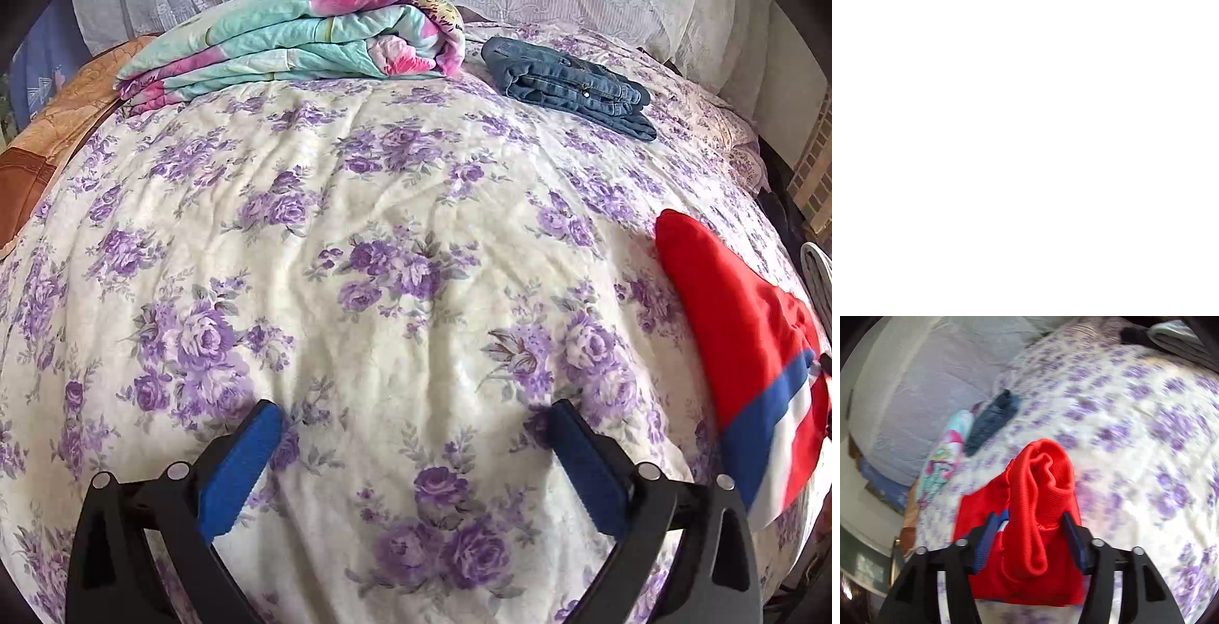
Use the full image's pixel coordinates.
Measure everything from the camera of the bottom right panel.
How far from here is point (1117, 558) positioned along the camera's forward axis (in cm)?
6.4

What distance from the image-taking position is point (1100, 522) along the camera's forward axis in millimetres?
123

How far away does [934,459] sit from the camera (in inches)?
18.42

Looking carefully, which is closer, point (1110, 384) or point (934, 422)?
point (1110, 384)

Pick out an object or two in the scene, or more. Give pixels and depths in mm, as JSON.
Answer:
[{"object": "red pants", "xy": [1030, 517], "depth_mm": 99}]

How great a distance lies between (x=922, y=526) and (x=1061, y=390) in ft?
2.641

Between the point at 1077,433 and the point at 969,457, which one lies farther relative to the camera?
the point at 969,457

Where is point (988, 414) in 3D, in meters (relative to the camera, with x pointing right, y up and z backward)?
(-0.129, 0.196, -0.410)

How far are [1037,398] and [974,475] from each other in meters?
0.287

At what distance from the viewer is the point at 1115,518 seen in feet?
0.378

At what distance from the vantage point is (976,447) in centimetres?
48.0

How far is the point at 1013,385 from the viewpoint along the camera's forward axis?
561 mm

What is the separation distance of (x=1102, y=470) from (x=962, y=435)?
618 mm

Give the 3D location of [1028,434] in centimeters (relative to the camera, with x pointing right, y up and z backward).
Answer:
(-0.5, 9.2, -30.0)

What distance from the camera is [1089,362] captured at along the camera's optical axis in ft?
1.013

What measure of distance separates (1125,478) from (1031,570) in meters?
0.123

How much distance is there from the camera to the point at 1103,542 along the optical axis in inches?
2.84

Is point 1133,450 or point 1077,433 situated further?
point 1077,433
